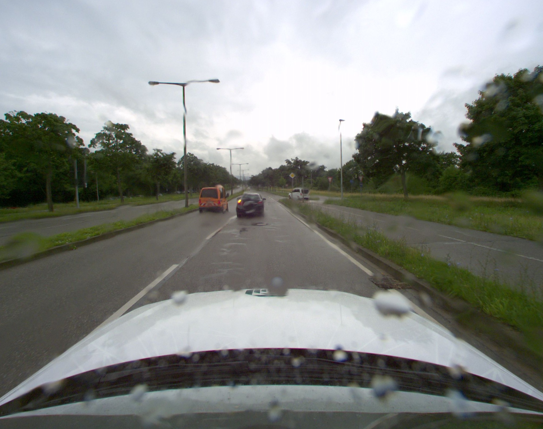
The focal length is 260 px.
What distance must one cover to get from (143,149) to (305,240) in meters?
34.4

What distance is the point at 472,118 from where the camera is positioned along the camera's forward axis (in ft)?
80.9

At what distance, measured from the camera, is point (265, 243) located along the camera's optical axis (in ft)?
25.4

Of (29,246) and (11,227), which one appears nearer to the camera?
(29,246)

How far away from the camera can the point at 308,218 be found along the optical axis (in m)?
13.8

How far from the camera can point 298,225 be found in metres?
11.6

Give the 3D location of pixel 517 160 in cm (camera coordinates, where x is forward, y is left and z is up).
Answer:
(2392, -2214, 487)

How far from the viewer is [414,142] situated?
28.0 m

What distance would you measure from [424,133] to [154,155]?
4071cm

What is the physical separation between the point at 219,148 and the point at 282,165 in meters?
30.7

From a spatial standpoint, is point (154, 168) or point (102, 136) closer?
point (102, 136)

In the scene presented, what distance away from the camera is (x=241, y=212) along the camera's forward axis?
14.7 meters

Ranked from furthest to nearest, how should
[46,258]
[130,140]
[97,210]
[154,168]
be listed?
[154,168]
[130,140]
[97,210]
[46,258]

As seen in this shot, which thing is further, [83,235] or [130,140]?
[130,140]

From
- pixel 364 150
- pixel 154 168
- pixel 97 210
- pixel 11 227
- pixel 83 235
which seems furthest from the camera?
pixel 154 168

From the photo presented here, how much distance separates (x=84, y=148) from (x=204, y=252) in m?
23.7

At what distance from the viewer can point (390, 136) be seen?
28.8m

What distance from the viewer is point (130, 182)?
245 feet

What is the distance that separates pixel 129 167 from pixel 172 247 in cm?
3425

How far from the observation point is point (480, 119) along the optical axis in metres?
24.9

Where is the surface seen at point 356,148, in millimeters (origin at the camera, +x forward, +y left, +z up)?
(31854, -10398, 8072)

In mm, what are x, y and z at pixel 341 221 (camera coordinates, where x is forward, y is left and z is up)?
(9456, -2470, -231)

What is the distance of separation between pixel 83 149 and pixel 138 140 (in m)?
11.4
